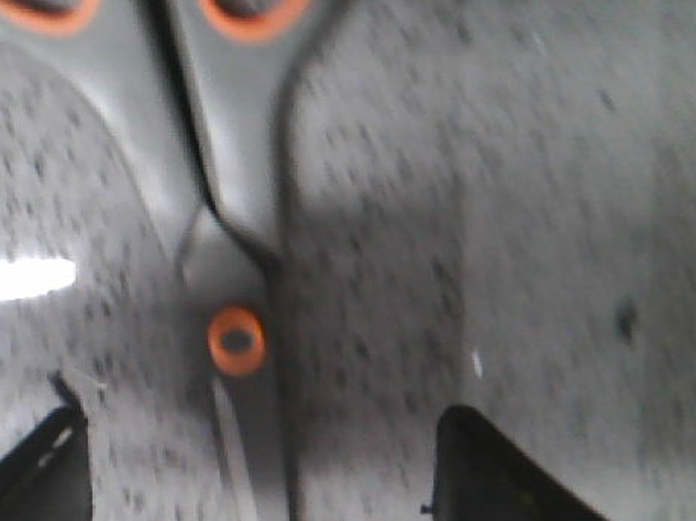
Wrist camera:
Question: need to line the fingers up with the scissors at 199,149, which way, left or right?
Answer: left

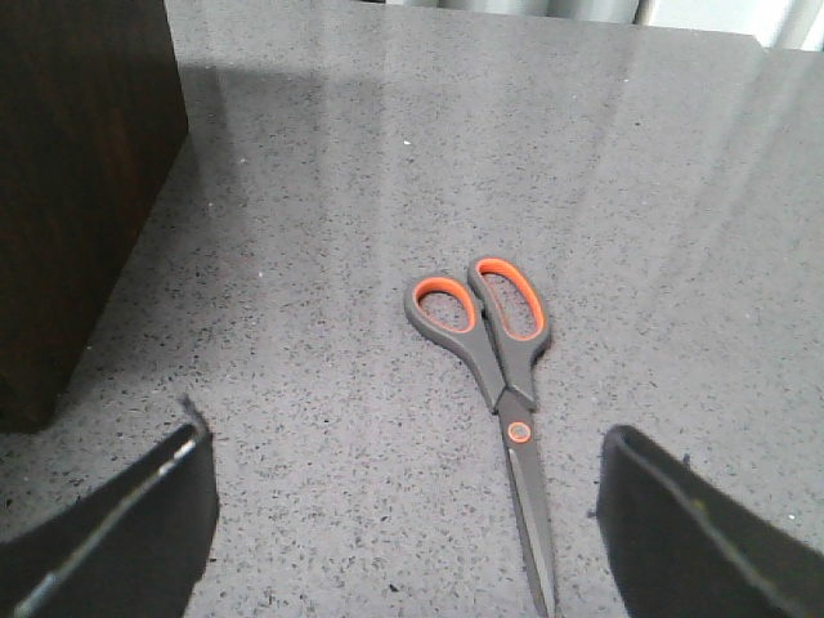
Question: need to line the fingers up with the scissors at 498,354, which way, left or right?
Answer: right

